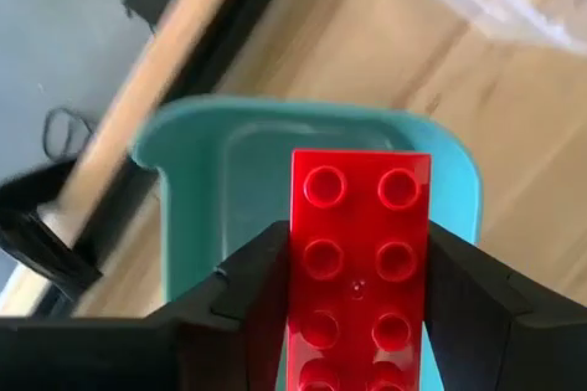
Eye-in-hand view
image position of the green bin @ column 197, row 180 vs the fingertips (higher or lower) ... higher
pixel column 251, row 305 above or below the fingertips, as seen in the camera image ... below
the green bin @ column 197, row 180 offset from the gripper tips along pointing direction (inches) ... 4.7
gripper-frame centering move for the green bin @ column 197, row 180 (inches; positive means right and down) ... -3.2, 1.1
